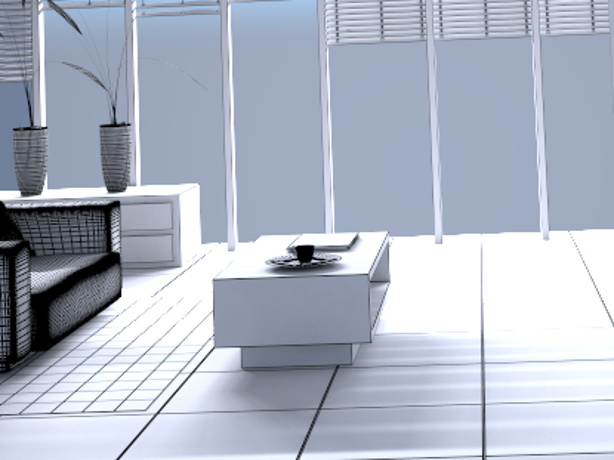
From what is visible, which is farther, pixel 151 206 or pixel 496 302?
pixel 151 206

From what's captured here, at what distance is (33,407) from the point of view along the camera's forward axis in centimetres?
533

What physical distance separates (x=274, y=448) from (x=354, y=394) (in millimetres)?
685

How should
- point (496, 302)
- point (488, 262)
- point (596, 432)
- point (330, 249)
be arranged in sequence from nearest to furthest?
1. point (596, 432)
2. point (330, 249)
3. point (496, 302)
4. point (488, 262)

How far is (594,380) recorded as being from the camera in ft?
17.0

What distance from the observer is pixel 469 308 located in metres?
6.67

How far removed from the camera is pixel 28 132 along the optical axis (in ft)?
28.3

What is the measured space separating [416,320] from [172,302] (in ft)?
4.85

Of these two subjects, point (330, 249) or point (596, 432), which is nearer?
point (596, 432)

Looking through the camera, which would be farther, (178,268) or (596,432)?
(178,268)

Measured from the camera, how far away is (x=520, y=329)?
6148 millimetres

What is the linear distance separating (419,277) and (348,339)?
2103 mm

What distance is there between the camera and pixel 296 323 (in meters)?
5.59

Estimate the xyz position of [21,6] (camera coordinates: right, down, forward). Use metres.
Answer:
(-1.97, -1.53, 9.07)

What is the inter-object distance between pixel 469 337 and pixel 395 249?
2.66 m

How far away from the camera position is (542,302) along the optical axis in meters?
6.71

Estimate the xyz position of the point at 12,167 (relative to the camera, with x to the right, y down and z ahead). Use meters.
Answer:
(-4.60, -1.01, 21.17)

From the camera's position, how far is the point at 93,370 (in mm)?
5863

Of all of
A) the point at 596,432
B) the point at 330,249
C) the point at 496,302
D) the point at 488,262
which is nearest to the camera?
the point at 596,432

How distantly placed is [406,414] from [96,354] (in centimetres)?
181

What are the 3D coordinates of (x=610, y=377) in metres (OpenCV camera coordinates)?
(1.18, 0.57, 5.21)

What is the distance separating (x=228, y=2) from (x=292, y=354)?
372cm

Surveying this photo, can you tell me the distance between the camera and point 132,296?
754 centimetres
